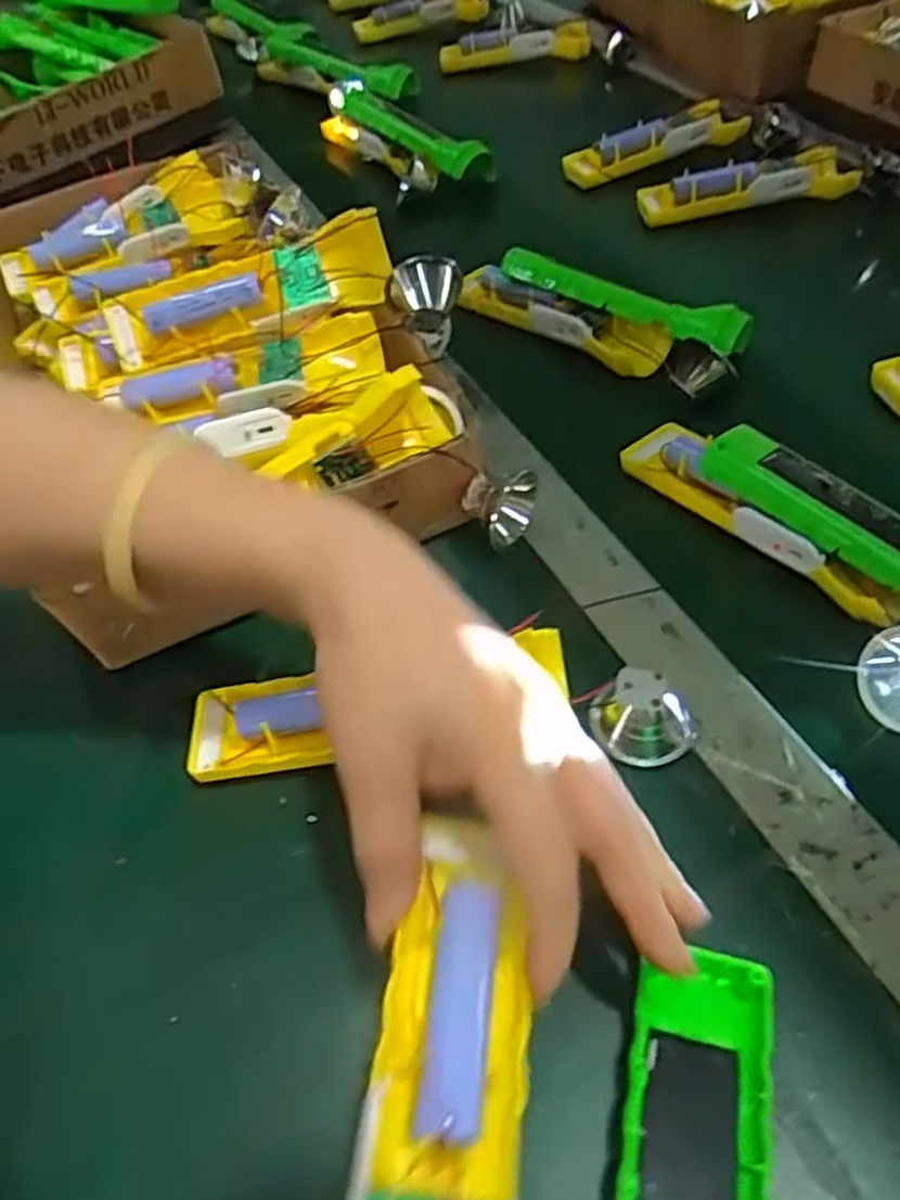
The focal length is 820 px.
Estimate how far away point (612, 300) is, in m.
0.523
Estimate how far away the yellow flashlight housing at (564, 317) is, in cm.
55.0
